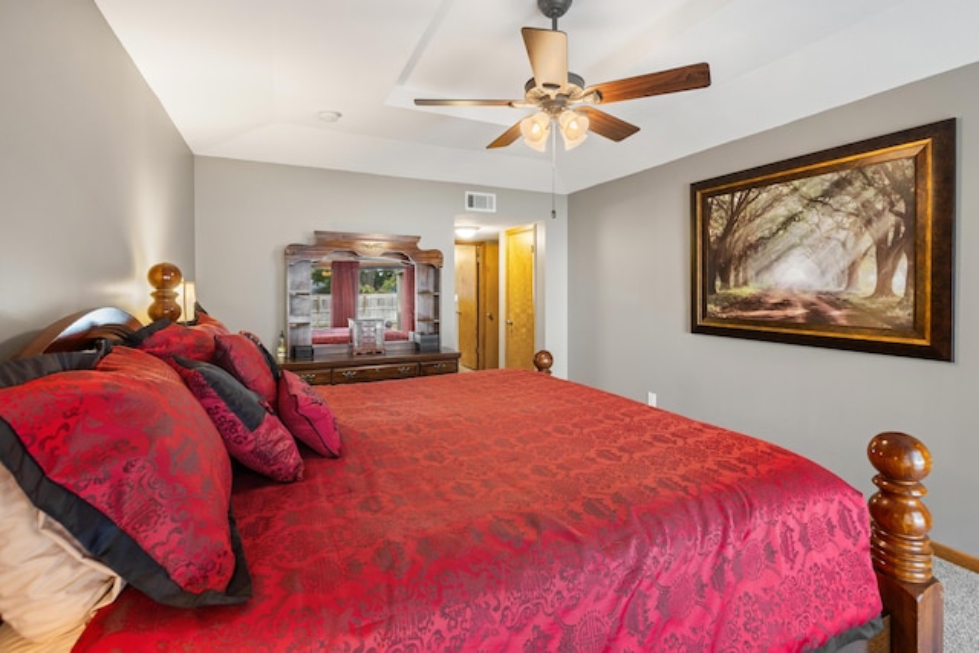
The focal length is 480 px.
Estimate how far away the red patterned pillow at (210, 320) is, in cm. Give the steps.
Edge pixels: (195, 304), (229, 332)
Real size: about 22.9 cm
Size in the image = sqrt((229 - 195)^2 + (332 - 304)^2) = 44 px
Distance from the camera = focal length * real size / size in the image = 480 * 22.9 / 44 = 249.8 cm
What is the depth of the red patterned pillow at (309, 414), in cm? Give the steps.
Edge pixels: (279, 378), (338, 457)
Real size: about 31.3 cm
Size in the image = sqrt((338 - 279)^2 + (457 - 378)^2) = 99 px
Distance from the camera = focal length * real size / size in the image = 480 * 31.3 / 99 = 151.8 cm
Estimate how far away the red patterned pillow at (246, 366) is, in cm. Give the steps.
Edge pixels: (215, 335), (277, 386)
Real size: about 25.8 cm
Size in the image = sqrt((277 - 215)^2 + (386 - 335)^2) = 80 px
Distance from the camera = focal length * real size / size in the image = 480 * 25.8 / 80 = 154.8 cm
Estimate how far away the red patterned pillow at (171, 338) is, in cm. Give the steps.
Edge pixels: (128, 338), (215, 350)
Real size: about 27.0 cm
Size in the image = sqrt((215 - 128)^2 + (350 - 338)^2) = 88 px
Distance from the camera = focal length * real size / size in the image = 480 * 27.0 / 88 = 147.3 cm
